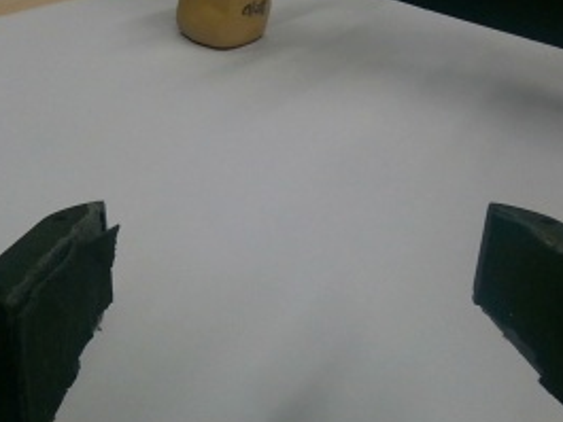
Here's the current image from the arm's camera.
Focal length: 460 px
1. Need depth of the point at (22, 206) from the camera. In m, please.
Approximately 0.218m.
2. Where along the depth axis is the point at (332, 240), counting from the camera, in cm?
Looks like 23.9cm.
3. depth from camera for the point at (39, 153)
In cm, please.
24.9cm.
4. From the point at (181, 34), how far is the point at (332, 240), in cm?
It's about 25.6cm.
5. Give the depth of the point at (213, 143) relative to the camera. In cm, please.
I'd say 28.3cm.
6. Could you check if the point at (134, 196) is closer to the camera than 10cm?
no
